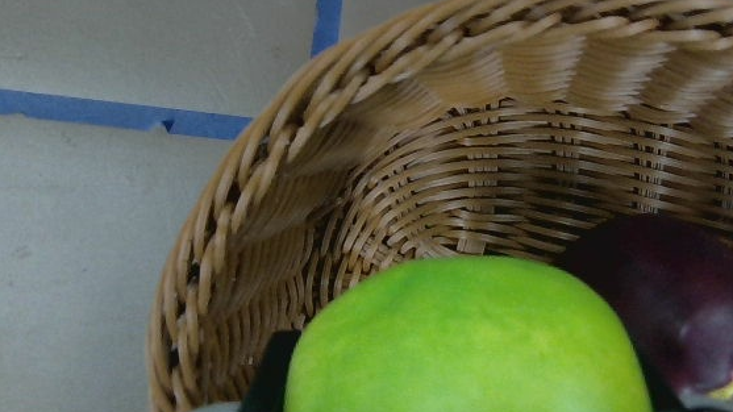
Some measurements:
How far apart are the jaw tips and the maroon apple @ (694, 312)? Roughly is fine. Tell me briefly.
0.07 metres.
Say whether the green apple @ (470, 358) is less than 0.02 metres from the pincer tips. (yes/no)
No
